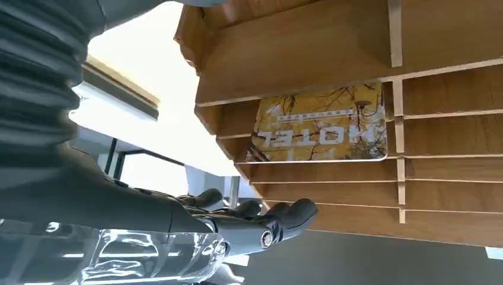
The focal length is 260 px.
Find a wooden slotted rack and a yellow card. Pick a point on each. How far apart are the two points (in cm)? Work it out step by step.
Wooden slotted rack: pixel (356, 53), depth ~ 10.5 cm
Yellow card: pixel (321, 124), depth ~ 10.0 cm
Offset across the image ~ 3.4 cm
Depth offset = 10.5 - 10.0 = 0.5 cm
Straight-line distance = sqrt(offset across the image**2 + depth offset**2) = sqrt(3.4**2 + 0.5**2) = 3.4 cm
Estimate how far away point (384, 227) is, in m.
0.182
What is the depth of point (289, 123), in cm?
10.7
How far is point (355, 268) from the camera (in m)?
0.291
